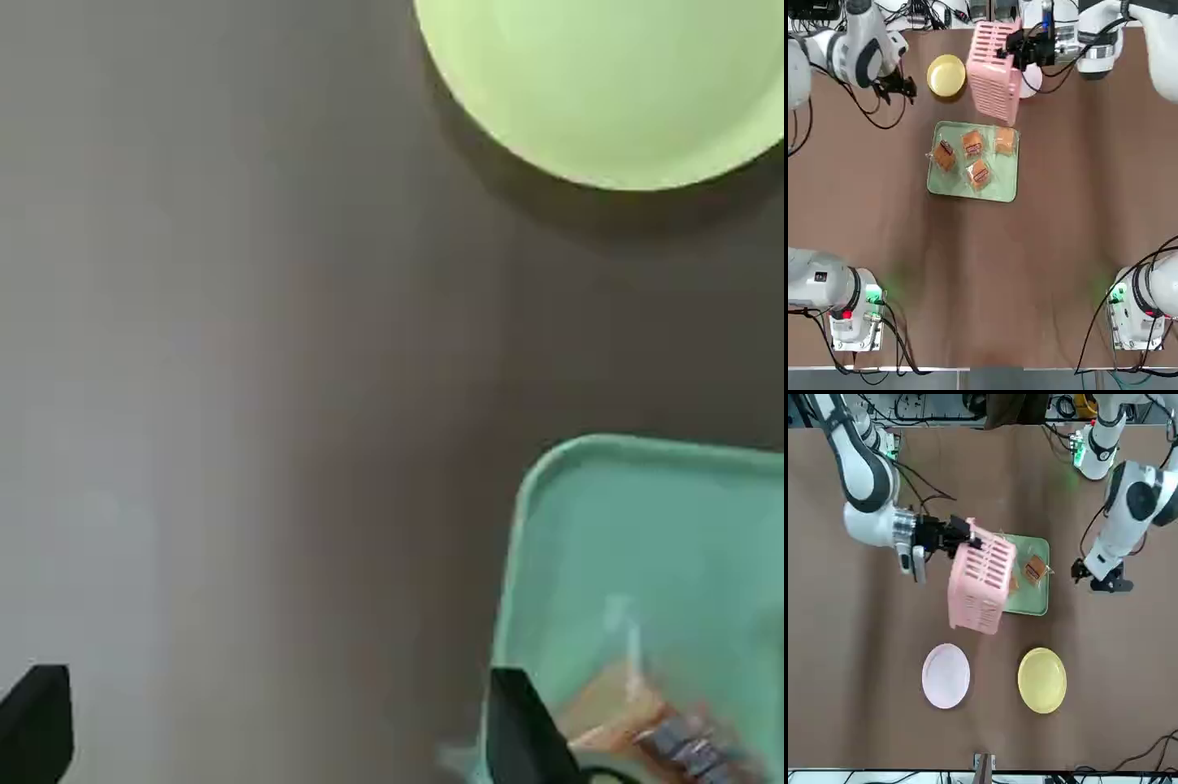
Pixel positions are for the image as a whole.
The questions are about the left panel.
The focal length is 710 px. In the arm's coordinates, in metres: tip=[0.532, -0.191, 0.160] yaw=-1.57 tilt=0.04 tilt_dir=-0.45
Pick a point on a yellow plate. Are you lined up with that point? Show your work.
Yellow plate: pixel (649, 84)
Spot straight below the gripper: (301, 530)
Offset right in the picture ~ 0.147 m
Offset up in the picture ~ 0.191 m
Picture right, in the arm's axes = (cos(yaw), sin(yaw)) = (cos(-1.57), sin(-1.57)) = (0.001, -1.000)
Picture up, in the arm's axes = (-sin(yaw), cos(yaw)) = (1.000, 0.001)
Move = offset right * picture right + offset up * picture up = 0.147 * (0.001, -1.000) + 0.191 * (1.000, 0.001) = (0.191, -0.147) m
New position = tip + move = (0.532, -0.191) + (0.191, -0.147) = (0.723, -0.338) m
Length of the move = sqrt(0.191**2 + (-0.147)**2) = 0.241 m
Lined up (within 0.02 m)? 0.241 >= 0.02, so no
